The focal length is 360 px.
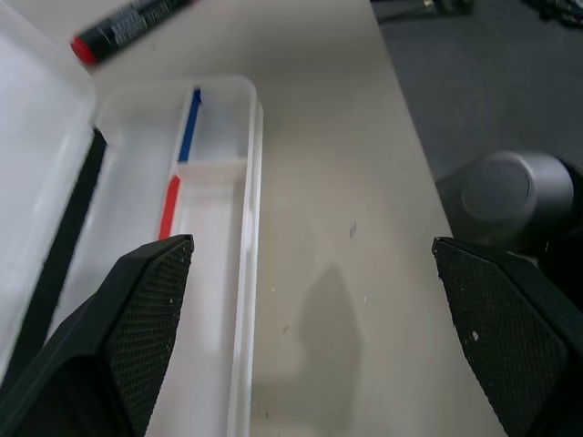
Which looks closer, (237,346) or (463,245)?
(463,245)

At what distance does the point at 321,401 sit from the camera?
0.419 ft

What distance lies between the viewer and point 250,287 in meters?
0.15

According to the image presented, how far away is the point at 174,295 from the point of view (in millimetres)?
87

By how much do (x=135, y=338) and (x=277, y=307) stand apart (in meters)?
0.09

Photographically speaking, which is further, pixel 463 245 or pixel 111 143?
pixel 111 143

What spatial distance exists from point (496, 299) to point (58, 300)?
0.534 feet

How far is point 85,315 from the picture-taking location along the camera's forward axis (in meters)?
0.06

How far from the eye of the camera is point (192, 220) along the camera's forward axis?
0.17 metres

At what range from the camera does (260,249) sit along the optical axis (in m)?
0.16

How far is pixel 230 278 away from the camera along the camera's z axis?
0.501 feet

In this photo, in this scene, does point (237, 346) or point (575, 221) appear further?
point (575, 221)

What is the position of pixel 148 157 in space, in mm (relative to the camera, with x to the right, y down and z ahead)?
(-76, -34, 190)

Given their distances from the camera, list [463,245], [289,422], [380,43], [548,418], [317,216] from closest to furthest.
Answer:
[548,418], [463,245], [289,422], [317,216], [380,43]

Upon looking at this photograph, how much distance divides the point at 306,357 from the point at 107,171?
0.14 meters

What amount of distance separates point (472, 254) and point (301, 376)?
0.08 m

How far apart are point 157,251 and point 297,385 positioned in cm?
8.0

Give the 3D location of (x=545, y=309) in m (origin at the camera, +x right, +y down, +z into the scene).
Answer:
(0.044, 0.016, 0.062)

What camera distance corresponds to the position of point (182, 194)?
174 millimetres

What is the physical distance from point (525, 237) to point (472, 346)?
0.30 metres

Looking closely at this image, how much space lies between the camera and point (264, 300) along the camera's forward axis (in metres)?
0.15

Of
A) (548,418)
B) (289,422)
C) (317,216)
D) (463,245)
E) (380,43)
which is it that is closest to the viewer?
(548,418)

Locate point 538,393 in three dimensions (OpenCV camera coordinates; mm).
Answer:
(44, 31, 62)
